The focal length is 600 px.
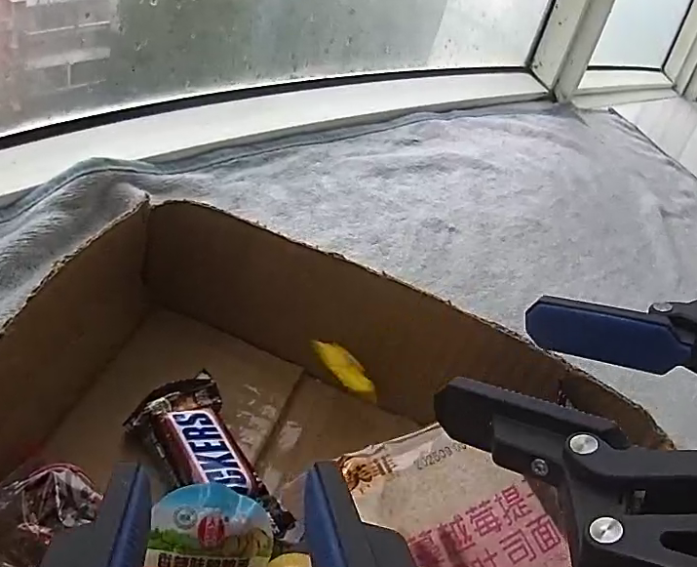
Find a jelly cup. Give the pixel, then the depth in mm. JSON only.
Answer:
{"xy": [211, 541], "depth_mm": 162}

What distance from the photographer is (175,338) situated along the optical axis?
10.24 inches

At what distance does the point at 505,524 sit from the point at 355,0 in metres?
0.395

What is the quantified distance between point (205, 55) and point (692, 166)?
0.702 metres

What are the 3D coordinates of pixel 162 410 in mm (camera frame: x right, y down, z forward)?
(-70, 48, 215)

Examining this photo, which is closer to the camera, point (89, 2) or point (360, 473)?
point (360, 473)

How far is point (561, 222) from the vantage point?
0.465 meters

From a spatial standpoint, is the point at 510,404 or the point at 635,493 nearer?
the point at 635,493

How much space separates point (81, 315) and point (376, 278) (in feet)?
0.386

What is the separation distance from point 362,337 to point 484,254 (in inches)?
6.58

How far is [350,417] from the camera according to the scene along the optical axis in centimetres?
26.2

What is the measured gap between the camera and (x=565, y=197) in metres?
0.505

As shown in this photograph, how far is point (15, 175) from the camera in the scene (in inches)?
11.73

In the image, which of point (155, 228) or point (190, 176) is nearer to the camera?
point (155, 228)

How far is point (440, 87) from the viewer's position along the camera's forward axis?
22.13 inches

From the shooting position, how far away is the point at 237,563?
0.166 meters

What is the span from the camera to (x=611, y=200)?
537mm

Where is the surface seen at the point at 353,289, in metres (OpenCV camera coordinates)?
(0.002, 0.002, 0.247)
